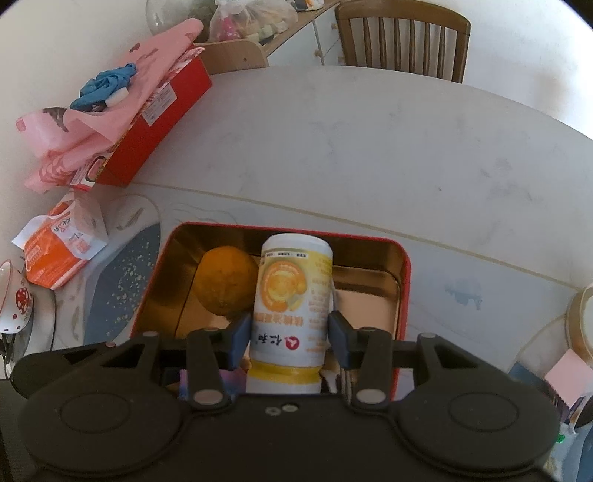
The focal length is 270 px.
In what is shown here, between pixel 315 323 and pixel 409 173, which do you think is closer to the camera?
pixel 315 323

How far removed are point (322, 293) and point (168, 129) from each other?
17.05 inches

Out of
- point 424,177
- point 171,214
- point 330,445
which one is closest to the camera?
point 330,445

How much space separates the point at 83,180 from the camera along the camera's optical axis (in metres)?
0.251

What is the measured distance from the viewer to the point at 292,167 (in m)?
0.301

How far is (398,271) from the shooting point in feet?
0.604

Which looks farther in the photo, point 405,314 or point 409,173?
point 409,173

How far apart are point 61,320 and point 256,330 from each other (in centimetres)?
35.8

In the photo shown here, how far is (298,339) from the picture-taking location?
127mm

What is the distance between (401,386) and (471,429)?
0.513 feet

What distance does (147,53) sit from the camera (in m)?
0.359

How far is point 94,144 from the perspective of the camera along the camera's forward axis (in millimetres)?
244

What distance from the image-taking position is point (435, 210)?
0.234m

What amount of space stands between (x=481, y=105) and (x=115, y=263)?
0.548 m

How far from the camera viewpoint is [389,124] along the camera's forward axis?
299 millimetres

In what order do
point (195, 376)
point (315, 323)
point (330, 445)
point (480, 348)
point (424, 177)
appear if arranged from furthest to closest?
point (424, 177) → point (480, 348) → point (315, 323) → point (195, 376) → point (330, 445)

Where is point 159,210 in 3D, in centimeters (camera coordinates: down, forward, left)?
(-5.5, 32.7, 16.8)

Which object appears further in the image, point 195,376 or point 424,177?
point 424,177

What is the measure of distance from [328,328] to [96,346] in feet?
0.513

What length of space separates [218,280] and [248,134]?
0.807 feet

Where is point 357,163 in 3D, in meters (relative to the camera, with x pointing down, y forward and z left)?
(-0.096, 0.282, -0.072)

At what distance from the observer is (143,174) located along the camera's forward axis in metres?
0.380

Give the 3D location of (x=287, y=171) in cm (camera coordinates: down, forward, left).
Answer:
(-9.0, 30.0, 0.3)
